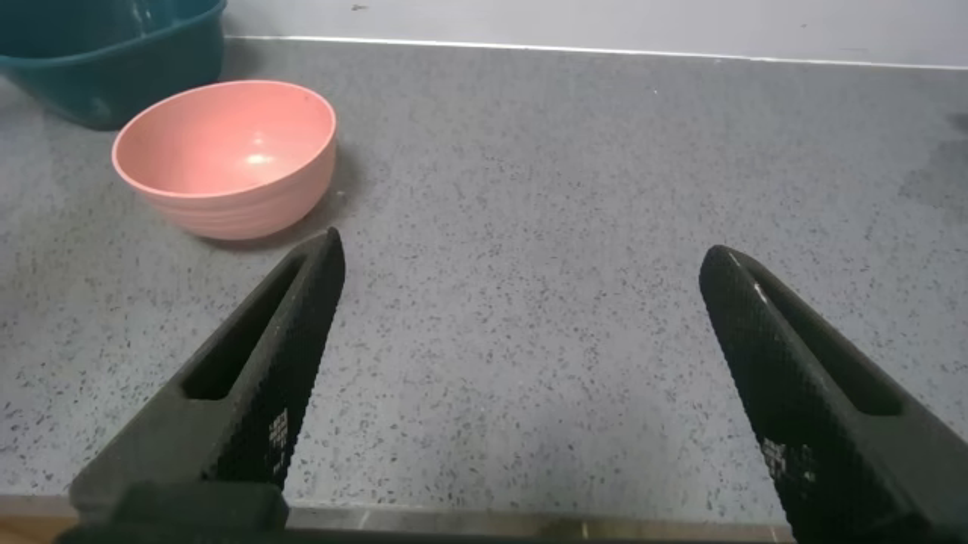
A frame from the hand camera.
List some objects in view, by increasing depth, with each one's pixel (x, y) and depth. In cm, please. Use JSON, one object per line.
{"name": "pink bowl", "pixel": [230, 160], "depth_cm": 42.6}
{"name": "teal plastic basin", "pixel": [94, 64], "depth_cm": 42.8}

